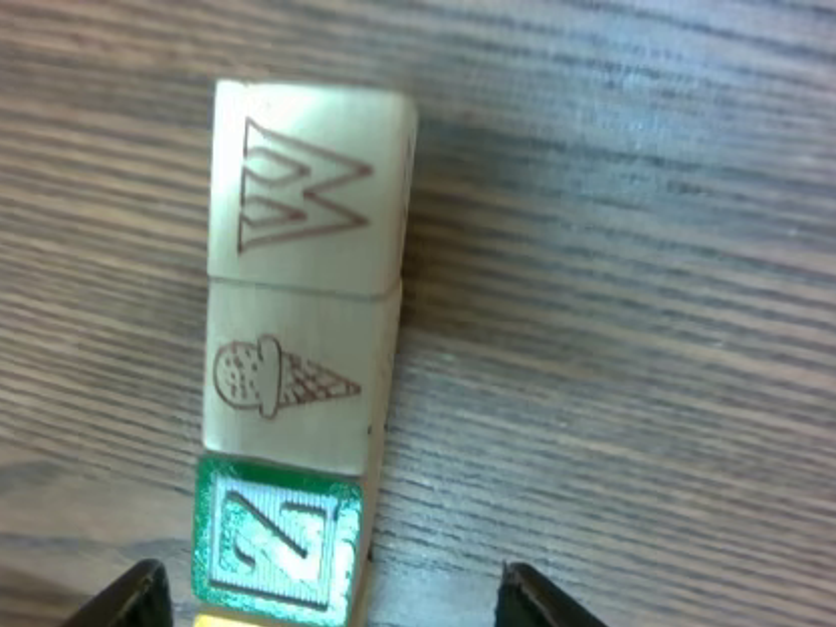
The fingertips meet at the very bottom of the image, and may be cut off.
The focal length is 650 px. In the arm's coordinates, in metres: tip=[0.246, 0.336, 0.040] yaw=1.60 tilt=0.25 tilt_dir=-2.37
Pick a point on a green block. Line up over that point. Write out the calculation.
Green block: pixel (280, 515)
Going straight down, the gripper lands at: (347, 539)
Gap right in the picture: about -0.011 m
Gap up in the picture: about 0.003 m
Picture right, in the arm's axes = (cos(yaw), sin(yaw)) = (cos(1.60), sin(1.60)) = (-0.029, 1.000)
Picture up, in the arm's axes = (-sin(yaw), cos(yaw)) = (-1.000, -0.029)
Move = gap right * picture right + gap up * picture up = -0.011 * (-0.029, 1.000) + 0.003 * (-1.000, -0.029) = (-0.003, -0.011) m
Target = tip + move = (0.246, 0.336) + (-0.003, -0.011) = (0.243, 0.325) m
Length of the move = sqrt((-0.003)^2 + (-0.011)^2) = 0.011 m
Lined up before the move (within 0.02 m)? 0.011 < 0.02, so yes
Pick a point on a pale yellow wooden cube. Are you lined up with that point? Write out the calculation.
Pale yellow wooden cube: pixel (316, 143)
Going straight down, the gripper lands at: (347, 539)
Gap right in the picture: about -0.005 m
Gap up in the picture: about 0.065 m
Picture right, in the arm's axes = (cos(yaw), sin(yaw)) = (cos(1.60), sin(1.60)) = (-0.029, 1.000)
Picture up, in the arm's axes = (-sin(yaw), cos(yaw)) = (-1.000, -0.029)
Move = gap right * picture right + gap up * picture up = -0.005 * (-0.029, 1.000) + 0.065 * (-1.000, -0.029) = (-0.065, -0.007) m
Target = tip + move = (0.246, 0.336) + (-0.065, -0.007) = (0.181, 0.329) m
Length of the move = sqrt((-0.065)^2 + (-0.007)^2) = 0.065 m
Lined up (within 0.02 m)? 0.065 >= 0.02, so no
